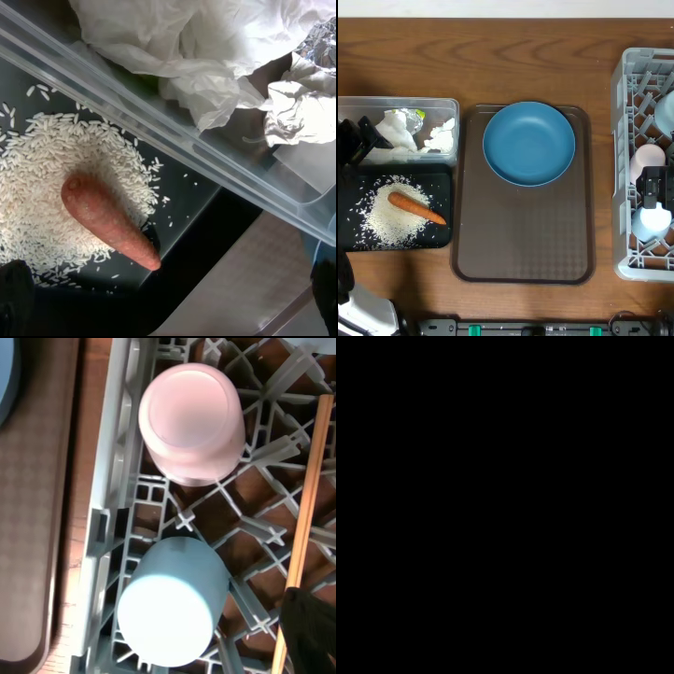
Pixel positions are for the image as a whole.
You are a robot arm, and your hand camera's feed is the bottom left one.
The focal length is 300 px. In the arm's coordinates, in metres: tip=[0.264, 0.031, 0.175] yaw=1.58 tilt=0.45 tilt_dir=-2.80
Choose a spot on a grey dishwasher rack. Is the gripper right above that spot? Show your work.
Grey dishwasher rack: at (109, 478)
Spot straight below the gripper: (155, 549)
Gap right in the image ≈ -0.026 m
Gap up in the image ≈ 0.050 m
Image right, in the arm's axes = (cos(yaw), sin(yaw)) = (cos(1.58), sin(1.58)) = (-0.009, 1.000)
Image up, in the arm's axes = (-sin(yaw), cos(yaw)) = (-1.000, -0.009)
Move = gap right × image right + gap up × image up = -0.026 × (-0.009, 1.000) + 0.050 × (-1.000, -0.009) = (-0.050, -0.026) m
Goal = tip + move = (0.264, 0.031) + (-0.050, -0.026) = (0.214, 0.005) m
Distance to move = √((-0.050)² + (-0.026)²) = 0.056 m
Lined up (within 0.02 m)? 0.056 ≥ 0.02, so no
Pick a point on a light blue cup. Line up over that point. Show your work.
Light blue cup: at (171, 604)
Spot straight below the gripper: (155, 549)
Gap right in the image ≈ 0.013 m
Gap up in the image ≈ -0.024 m
Image right, in the arm's axes = (cos(yaw), sin(yaw)) = (cos(1.58), sin(1.58)) = (-0.009, 1.000)
Image up, in the arm's axes = (-sin(yaw), cos(yaw)) = (-1.000, -0.009)
Move = gap right × image right + gap up × image up = 0.013 × (-0.009, 1.000) + (-0.024) × (-1.000, -0.009) = (0.024, 0.013) m
Goal = tip + move = (0.264, 0.031) + (0.024, 0.013) = (0.288, 0.044) m
Distance to move = √(0.024² + 0.013²) = 0.027 m
Lined up already (within 0.02 m)? 0.027 ≥ 0.02, so no
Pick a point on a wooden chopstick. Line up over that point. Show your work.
Wooden chopstick: at (306, 506)
Spot straight below the gripper: (155, 549)
Gap right in the image ≈ 0.115 m
Gap up in the image ≈ 0.034 m
Image right, in the arm's axes = (cos(yaw), sin(yaw)) = (cos(1.58), sin(1.58)) = (-0.009, 1.000)
Image up, in the arm's axes = (-sin(yaw), cos(yaw)) = (-1.000, -0.009)
Move = gap right × image right + gap up × image up = 0.115 × (-0.009, 1.000) + 0.034 × (-1.000, -0.009) = (-0.035, 0.115) m
Goal = tip + move = (0.264, 0.031) + (-0.035, 0.115) = (0.229, 0.146) m
Distance to move = √((-0.035)² + 0.115²) = 0.120 m
Lined up already (within 0.02 m)? 0.120 ≥ 0.02, so no
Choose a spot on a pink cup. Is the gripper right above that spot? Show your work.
Pink cup: at (192, 417)
Spot straight below the gripper: (155, 549)
Gap right in the image ≈ 0.024 m
Gap up in the image ≈ 0.084 m
Image right, in the arm's axes = (cos(yaw), sin(yaw)) = (cos(1.58), sin(1.58)) = (-0.009, 1.000)
Image up, in the arm's axes = (-sin(yaw), cos(yaw)) = (-1.000, -0.009)
Move = gap right × image right + gap up × image up = 0.024 × (-0.009, 1.000) + 0.084 × (-1.000, -0.009) = (-0.084, 0.023) m
Goal = tip + move = (0.264, 0.031) + (-0.084, 0.023) = (0.180, 0.054) m
Distance to move = √((-0.084)² + 0.023²) = 0.087 m
Lined up (within 0.02 m)? 0.087 ≥ 0.02, so no
